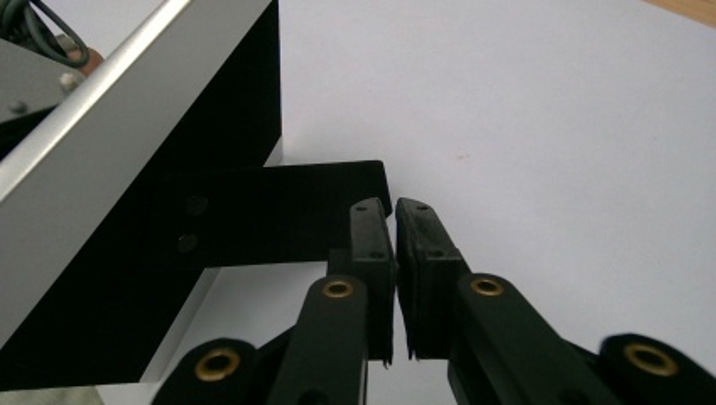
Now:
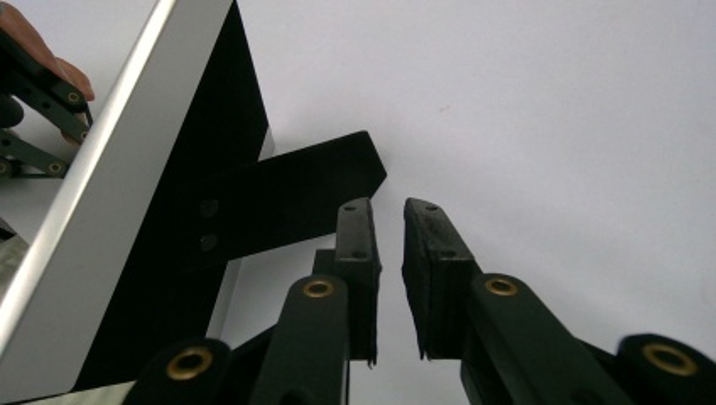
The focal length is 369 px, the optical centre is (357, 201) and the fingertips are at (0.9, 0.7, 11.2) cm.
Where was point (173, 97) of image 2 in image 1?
[185, 76]
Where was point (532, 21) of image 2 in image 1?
[567, 90]
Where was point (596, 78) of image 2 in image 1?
[622, 158]
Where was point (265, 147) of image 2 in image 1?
[273, 156]
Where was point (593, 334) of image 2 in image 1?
out of view
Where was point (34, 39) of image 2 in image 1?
out of view
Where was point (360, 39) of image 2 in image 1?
[392, 72]
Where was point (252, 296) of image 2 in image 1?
[223, 310]
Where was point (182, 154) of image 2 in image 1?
[180, 142]
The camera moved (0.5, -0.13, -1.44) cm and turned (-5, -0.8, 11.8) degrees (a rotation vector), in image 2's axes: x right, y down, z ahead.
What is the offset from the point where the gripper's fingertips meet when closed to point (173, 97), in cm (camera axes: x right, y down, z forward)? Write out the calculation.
Match in image 1: (185, 76)
Lens distortion: small
With the camera's turn undone = (185, 76) rotated by (5, 0.8, -11.8) degrees = (161, 79)
Shift in y = 79 - 97 = -18 px
Pixels from centre = 79 - 201 = -122 px
Depth = (focal length * move down - pixels from centre * move ahead) / shift = (369 * (-0.13) - (-122) * (-1.44)) / (-18) = (-47.97 - 175.68) / (-18) = -223.65 / (-18) = 12.4 cm
Right of the camera ~ -6.3 cm
Down from the camera ~ -3.6 cm
Offset = (right, down, depth) - fingertips = (-6.3, -3.6, 12.4) - (0.9, 0.7, 11.2) = (-7.2, -4.3, 1.2) cm
If I closed now, would that point be between the fingertips? no
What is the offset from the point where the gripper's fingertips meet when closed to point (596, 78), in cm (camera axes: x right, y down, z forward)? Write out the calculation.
Match in image 1: (622, 158)
Lens distortion: small
With the camera's turn undone = (622, 158) rotated by (5, 0.8, -11.8) degrees = (617, 69)
Shift in x = 617 - 596 = 21 px
Pixels from centre = 617 - 357 = 260 px
Depth = (focal length * move right - pixels from centre * move ahead) / shift = (369 * 0.5 - 260 * (-1.44)) / 21 = (184.5 - (-374.4)) / 21 = 558.9 / 21 = 26.6 cm
Right of the camera ~ 17.5 cm
Down from the camera ~ -9.0 cm
Offset = (right, down, depth) - fingertips = (17.5, -9.0, 26.6) - (0.9, 0.7, 11.2) = (16.6, -9.7, 15.4) cm
If I closed now, would that point be between the fingertips? no
